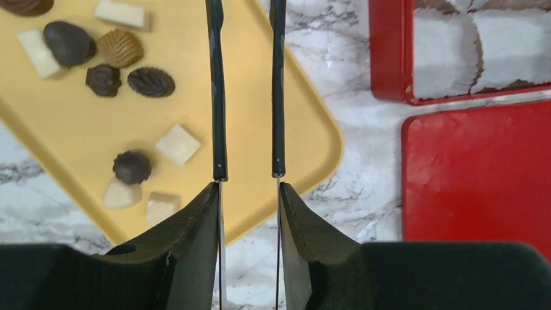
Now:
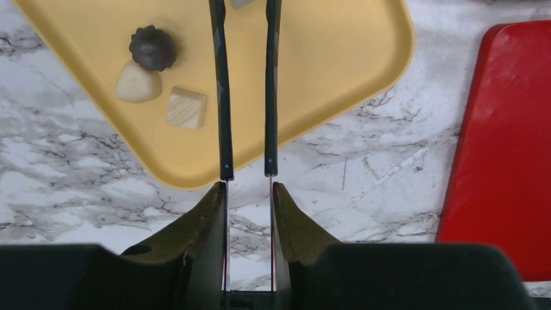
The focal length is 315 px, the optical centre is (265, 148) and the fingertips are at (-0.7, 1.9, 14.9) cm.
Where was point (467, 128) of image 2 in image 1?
[407, 199]
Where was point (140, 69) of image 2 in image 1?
[122, 184]
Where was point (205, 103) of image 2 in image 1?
[179, 203]
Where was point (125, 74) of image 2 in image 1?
[110, 189]
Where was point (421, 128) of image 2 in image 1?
[367, 203]
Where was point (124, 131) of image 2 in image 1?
[110, 233]
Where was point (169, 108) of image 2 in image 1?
[148, 212]
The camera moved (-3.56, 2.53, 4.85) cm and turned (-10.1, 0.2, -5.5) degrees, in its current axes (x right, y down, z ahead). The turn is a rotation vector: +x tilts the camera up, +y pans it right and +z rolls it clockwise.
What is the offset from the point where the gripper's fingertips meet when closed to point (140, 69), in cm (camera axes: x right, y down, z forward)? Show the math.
In image 1: (122, 184)
Lens distortion: small
Corrected for the turn = (122, 184) rotated by (10.1, -0.2, 5.5) degrees = (121, 114)
Shift in y = 114 - 69 = 45 px
Pixels from centre = 114 - 148 = -34 px
Depth = (focal length * move down - pixels from centre * move ahead) / shift = (315 * 2.53 - (-34) * 4.85) / 45 = (796.95 - (-164.9)) / 45 = 961.85 / 45 = 21.4 cm
Right of the camera = (x - centre x) * depth / focal length = (140 - 265) * 21.4 / 315 = -8.5 cm
Down from the camera = (y - centre y) * depth / focal length = (69 - 148) * 21.4 / 315 = -5.4 cm
Offset = (right, down, depth) - fingertips = (-8.5, -5.4, 21.4) - (-0.7, 1.9, 14.9) = (-7.8, -7.3, 6.5) cm
Between the fingers? no
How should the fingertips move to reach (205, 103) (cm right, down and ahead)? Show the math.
In image 1: (179, 203)
Lens distortion: small
Corrected for the turn = (179, 203) rotated by (10.1, -0.2, 5.5) degrees = (177, 139)
Shift in y = 139 - 103 = 36 px
Pixels from centre = 139 - 148 = -9 px
Depth = (focal length * move down - pixels from centre * move ahead) / shift = (315 * 2.53 - (-9) * 4.85) / 36 = (796.95 - (-43.65)) / 36 = 840.6 / 36 = 23.4 cm
Right of the camera = (x - centre x) * depth / focal length = (205 - 265) * 23.4 / 315 = -4.5 cm
Down from the camera = (y - centre y) * depth / focal length = (103 - 148) * 23.4 / 315 = -3.3 cm
Offset = (right, down, depth) - fingertips = (-4.5, -3.3, 23.4) - (-0.7, 1.9, 14.9) = (-3.8, -5.2, 8.5) cm
Between the fingers? no
